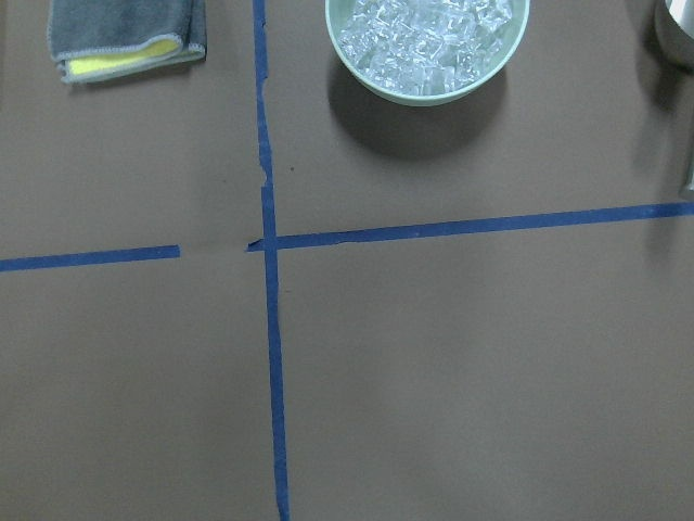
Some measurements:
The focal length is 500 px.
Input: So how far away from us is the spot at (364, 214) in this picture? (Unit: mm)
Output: 381 mm
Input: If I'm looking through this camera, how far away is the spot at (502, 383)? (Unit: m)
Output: 0.363 m
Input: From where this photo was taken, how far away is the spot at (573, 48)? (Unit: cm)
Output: 37.7 cm
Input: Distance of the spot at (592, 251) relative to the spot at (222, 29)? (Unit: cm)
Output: 33.3 cm
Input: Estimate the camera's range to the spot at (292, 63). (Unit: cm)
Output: 39.5 cm
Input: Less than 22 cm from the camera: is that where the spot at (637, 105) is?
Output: no
